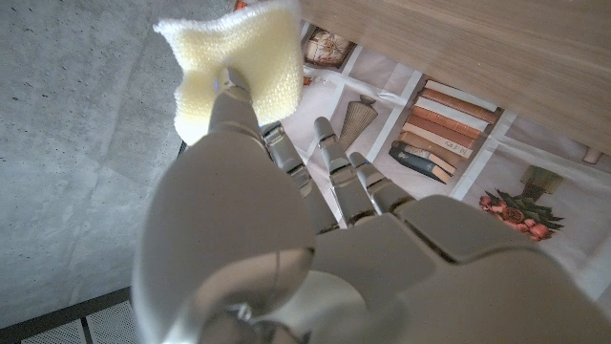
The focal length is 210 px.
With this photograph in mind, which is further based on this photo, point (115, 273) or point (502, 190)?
point (115, 273)

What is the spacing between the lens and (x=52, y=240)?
2.748 feet

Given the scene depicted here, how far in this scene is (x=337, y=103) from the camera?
1.746 feet

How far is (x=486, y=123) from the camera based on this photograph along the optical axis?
0.378 metres

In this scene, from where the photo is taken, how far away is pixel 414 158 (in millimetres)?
428

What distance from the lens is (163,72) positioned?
31.05 inches

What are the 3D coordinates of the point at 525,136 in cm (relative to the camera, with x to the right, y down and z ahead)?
(37.4, -6.3, 35.3)

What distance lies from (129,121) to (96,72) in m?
0.172

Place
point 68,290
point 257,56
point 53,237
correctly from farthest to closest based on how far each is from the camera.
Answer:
point 68,290 → point 53,237 → point 257,56

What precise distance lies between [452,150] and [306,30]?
0.467 metres

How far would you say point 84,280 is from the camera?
1027 millimetres

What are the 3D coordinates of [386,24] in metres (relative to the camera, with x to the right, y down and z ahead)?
(0.148, -0.242, 0.365)

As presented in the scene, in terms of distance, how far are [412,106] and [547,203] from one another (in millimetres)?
253

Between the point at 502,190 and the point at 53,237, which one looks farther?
the point at 53,237

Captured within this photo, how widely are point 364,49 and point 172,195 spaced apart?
0.558 meters

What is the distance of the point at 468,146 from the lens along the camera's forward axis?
1.268ft

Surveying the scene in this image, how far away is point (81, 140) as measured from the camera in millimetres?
739

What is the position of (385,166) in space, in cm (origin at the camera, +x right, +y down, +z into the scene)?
(18.3, -2.2, 45.9)

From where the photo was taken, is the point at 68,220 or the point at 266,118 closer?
the point at 266,118

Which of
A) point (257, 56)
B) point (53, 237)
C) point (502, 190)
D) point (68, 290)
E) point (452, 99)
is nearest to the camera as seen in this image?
point (257, 56)

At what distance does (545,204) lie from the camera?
13.01 inches

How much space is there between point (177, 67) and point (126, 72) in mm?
161

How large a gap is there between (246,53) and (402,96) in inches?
16.75
